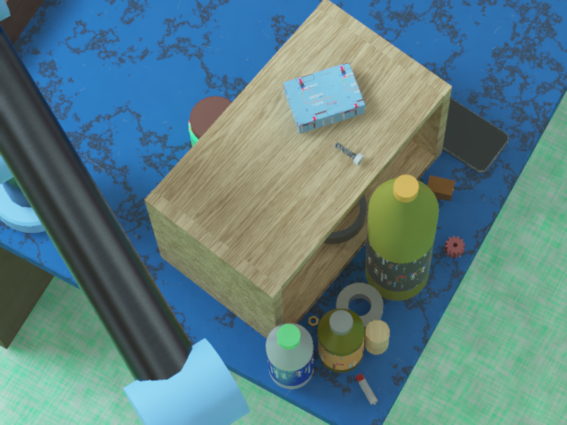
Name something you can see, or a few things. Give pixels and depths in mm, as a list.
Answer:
- bolt (350, 153): 2070 mm

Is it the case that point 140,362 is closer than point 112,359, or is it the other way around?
point 140,362

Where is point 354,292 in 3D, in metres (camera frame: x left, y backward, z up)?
(-0.097, -2.223, -0.110)

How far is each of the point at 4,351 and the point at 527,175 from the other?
1.04 metres

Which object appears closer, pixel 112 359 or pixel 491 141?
pixel 491 141

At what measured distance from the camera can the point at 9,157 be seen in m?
1.74

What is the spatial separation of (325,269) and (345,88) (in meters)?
0.28

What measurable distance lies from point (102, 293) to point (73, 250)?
0.183 ft

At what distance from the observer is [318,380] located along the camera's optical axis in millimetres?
2199

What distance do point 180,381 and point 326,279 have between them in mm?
563

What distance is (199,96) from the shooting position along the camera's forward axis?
235.8 centimetres

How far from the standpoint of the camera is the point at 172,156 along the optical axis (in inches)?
91.54

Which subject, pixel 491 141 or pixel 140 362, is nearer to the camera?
pixel 140 362

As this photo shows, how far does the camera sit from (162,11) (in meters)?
2.41

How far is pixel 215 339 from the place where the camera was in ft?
7.30

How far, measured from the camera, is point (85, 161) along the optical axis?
7.631 ft

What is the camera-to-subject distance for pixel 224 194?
2.07 meters

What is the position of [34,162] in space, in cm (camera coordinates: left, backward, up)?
(26.4, -172.4, 5.3)
